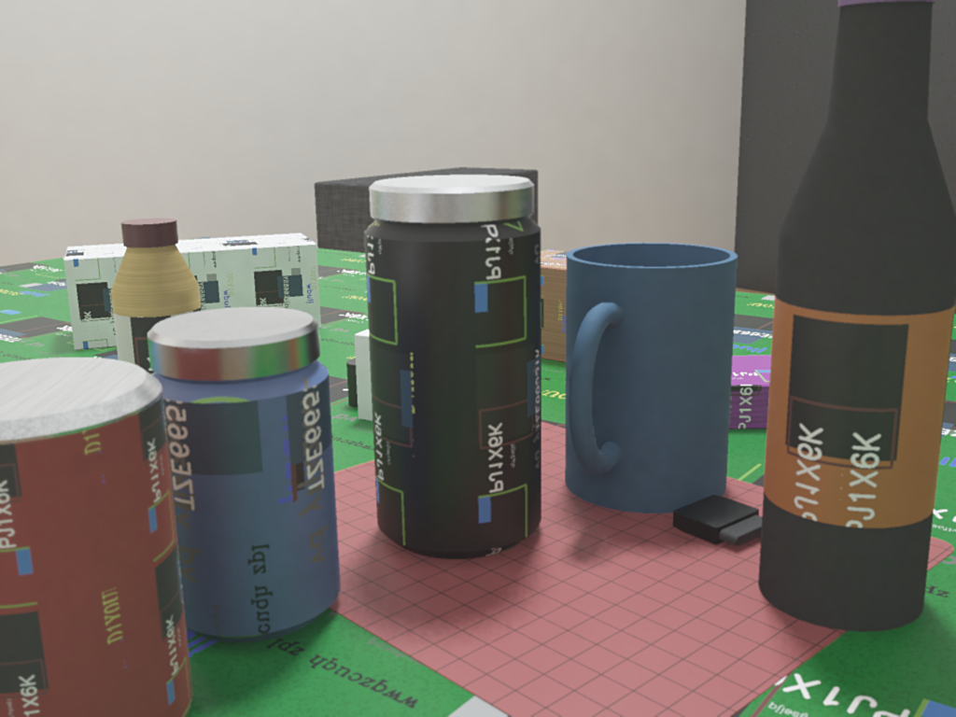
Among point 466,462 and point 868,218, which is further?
point 466,462

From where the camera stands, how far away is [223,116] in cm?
273.6

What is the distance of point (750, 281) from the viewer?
13.733 feet

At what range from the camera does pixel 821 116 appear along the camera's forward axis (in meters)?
3.804

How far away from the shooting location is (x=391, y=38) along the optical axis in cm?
301.5

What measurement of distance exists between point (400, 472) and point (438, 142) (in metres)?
2.872

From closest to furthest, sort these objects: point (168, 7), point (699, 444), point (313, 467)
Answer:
point (313, 467), point (699, 444), point (168, 7)

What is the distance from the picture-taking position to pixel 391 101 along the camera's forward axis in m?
3.055

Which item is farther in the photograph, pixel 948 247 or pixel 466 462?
pixel 466 462

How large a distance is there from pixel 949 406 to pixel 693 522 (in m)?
0.267

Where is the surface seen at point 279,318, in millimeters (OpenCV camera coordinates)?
(-71, -14, 362)

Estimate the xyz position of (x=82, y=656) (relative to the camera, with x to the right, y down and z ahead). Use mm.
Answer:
(-107, 81, 273)

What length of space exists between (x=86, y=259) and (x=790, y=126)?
11.733 ft

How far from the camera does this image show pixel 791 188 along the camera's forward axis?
12.983 ft

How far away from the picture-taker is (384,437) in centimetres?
41.8

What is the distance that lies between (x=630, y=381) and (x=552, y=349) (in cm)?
28.7

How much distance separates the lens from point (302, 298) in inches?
33.28
